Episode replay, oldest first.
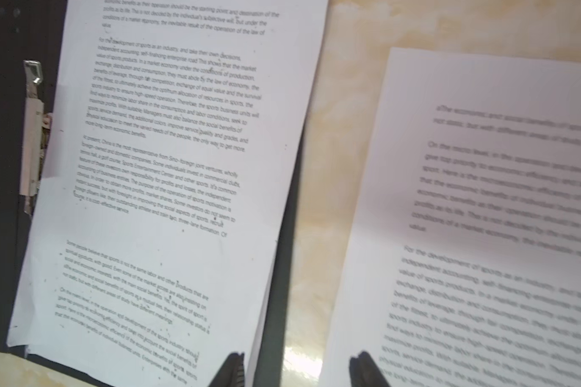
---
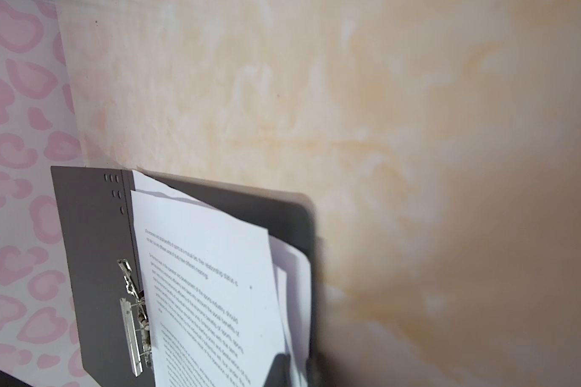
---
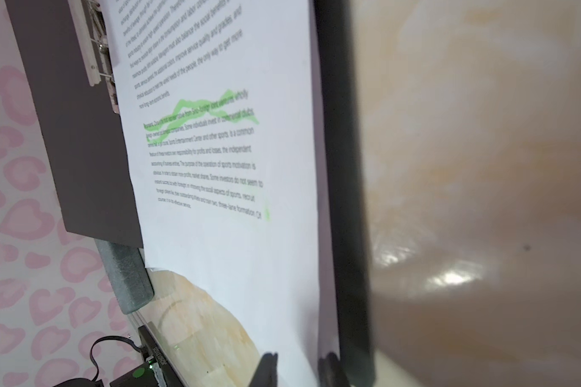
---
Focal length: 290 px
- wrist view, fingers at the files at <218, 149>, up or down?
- up
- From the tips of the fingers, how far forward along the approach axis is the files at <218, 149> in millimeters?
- 62 mm
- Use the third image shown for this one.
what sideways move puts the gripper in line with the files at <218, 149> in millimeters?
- 33 mm left
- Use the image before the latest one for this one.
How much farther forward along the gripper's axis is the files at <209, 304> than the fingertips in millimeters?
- 54 mm
